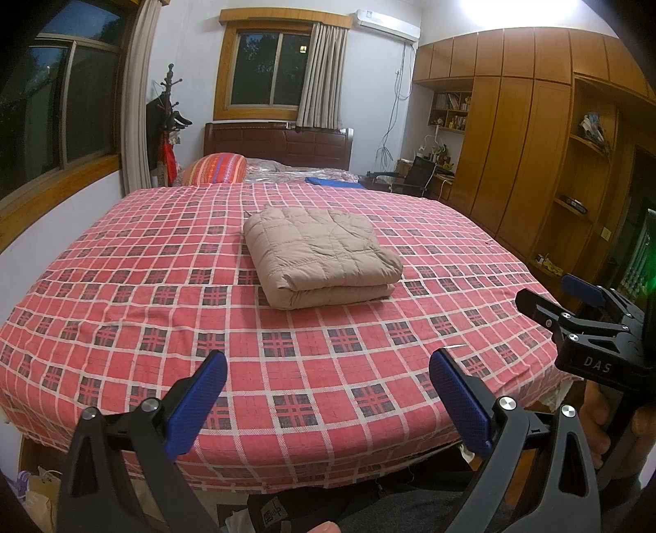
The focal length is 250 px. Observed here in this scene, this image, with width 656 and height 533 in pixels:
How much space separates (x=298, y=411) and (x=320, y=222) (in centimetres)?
35.3

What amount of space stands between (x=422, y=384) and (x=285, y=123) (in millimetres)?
3101

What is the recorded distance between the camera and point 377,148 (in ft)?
9.893

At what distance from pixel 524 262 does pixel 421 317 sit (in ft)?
5.446

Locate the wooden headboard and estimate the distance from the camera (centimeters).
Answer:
(279, 143), 271.0 centimeters

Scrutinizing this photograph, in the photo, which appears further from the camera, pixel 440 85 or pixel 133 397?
pixel 440 85

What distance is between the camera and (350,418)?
25.9 cm

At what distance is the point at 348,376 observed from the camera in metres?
0.309

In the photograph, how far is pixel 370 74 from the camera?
237.8 cm

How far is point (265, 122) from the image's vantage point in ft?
8.314

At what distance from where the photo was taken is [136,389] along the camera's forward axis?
229 mm

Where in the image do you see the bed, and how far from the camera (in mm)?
(122, 295), 350 mm

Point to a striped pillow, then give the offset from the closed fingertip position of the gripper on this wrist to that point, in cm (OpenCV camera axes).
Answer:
[217, 168], offset (-78.4, -81.3, 141.1)

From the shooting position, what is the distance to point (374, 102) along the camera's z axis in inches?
103.75

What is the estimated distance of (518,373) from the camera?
0.319 metres

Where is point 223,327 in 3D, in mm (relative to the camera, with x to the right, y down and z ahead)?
(-154, 72, 345)

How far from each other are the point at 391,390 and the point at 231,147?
3.154 meters

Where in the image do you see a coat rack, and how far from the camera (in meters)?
(168,122), 1.736 meters

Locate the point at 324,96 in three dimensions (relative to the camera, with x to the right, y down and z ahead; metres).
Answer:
(-0.046, -2.148, 2.428)

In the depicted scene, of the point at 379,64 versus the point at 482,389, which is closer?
the point at 482,389

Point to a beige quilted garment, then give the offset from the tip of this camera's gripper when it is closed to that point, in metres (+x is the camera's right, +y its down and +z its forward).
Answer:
[322, 256], offset (-0.008, -0.069, 0.258)

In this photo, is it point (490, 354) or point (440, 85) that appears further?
point (440, 85)

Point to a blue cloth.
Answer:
(334, 182)
